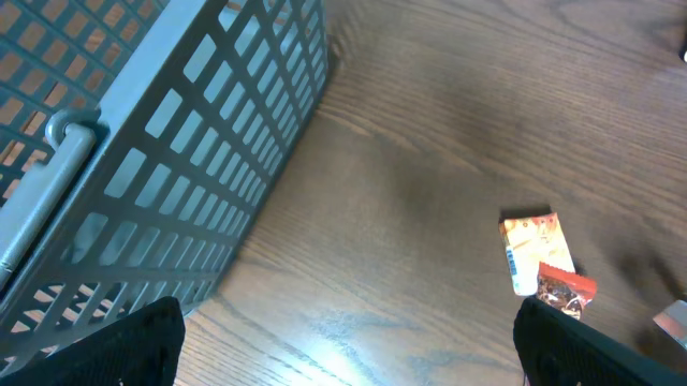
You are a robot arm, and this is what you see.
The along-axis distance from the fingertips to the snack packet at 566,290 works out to 0.182 m.
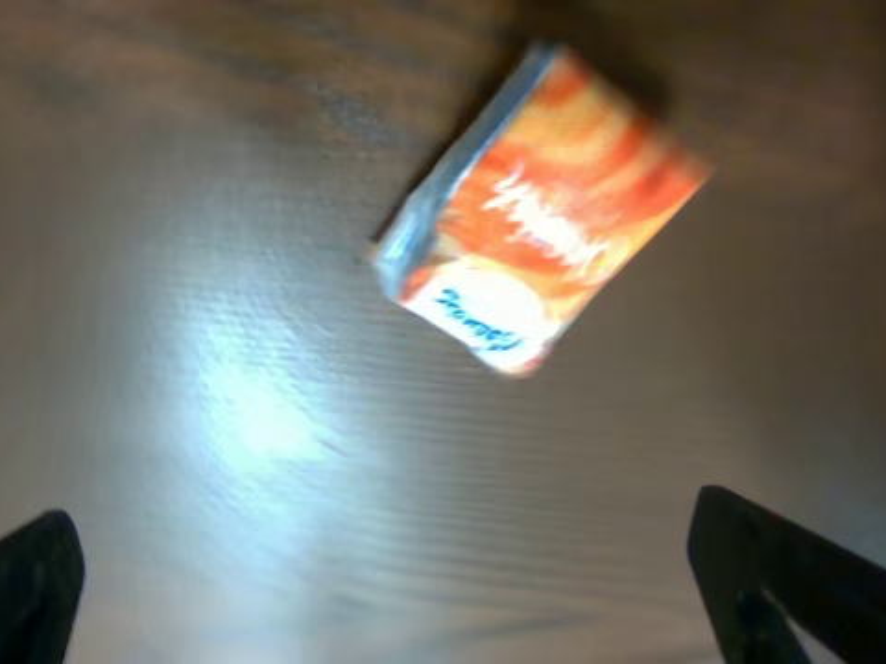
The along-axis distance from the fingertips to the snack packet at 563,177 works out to 0.077 m.
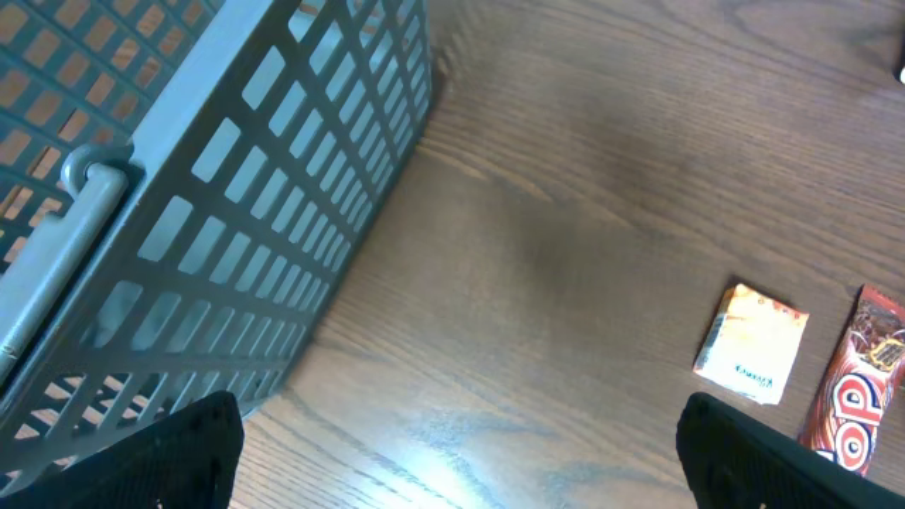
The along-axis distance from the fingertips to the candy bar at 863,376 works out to 0.183 m.
